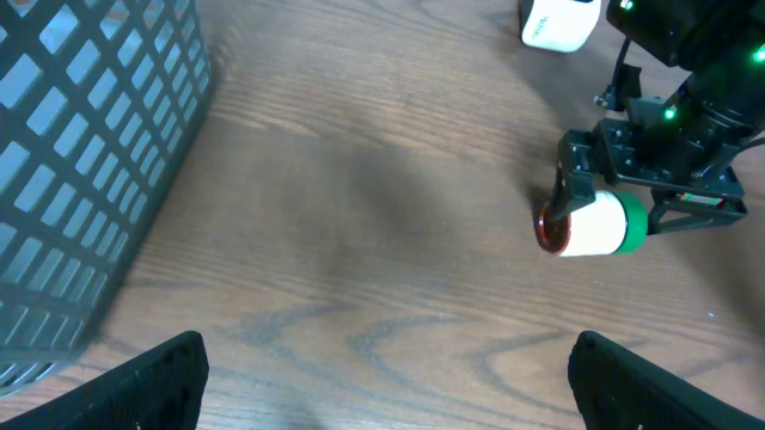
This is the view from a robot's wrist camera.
how far sideways is the green lid from the tool tip
I need it in m.
Answer: Right 0.229m
Along the direction of approach, how far does the green lid lie ahead of the tips? I need it in m.
Answer: 0.252m
